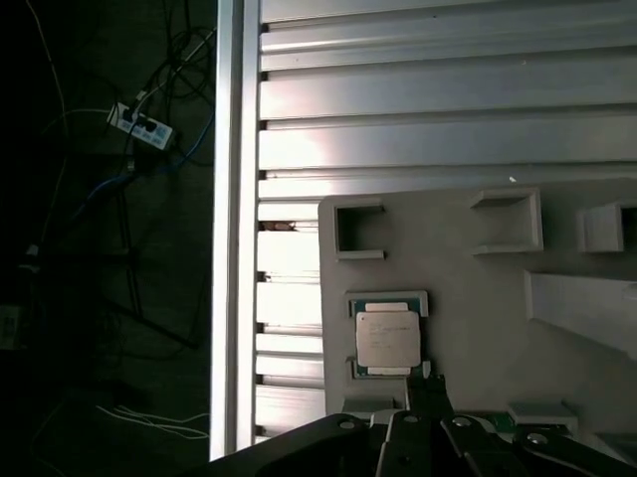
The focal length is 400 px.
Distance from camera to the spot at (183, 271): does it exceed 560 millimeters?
Yep.
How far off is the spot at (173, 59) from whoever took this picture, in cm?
117.9 centimeters.
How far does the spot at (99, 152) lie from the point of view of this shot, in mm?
1216 millimeters.
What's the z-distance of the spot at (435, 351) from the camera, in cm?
27.3 centimeters.
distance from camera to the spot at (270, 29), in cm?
31.4 centimeters.
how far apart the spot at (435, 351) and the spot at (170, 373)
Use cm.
104.9 centimeters.
